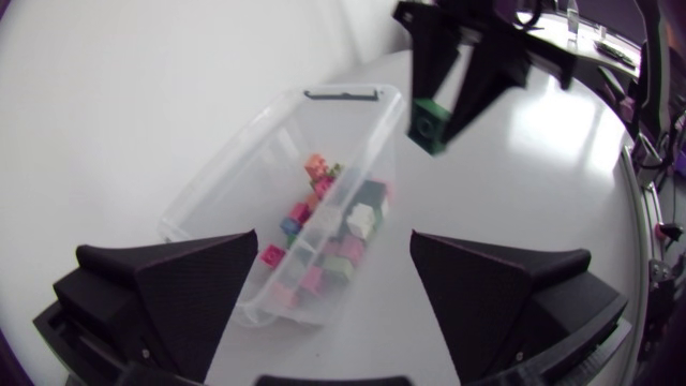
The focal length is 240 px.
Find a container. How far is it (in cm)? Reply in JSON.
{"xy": [329, 121], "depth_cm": 36.1}
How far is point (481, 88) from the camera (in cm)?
12.3
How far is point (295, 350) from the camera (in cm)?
25.0
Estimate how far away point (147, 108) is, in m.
0.381
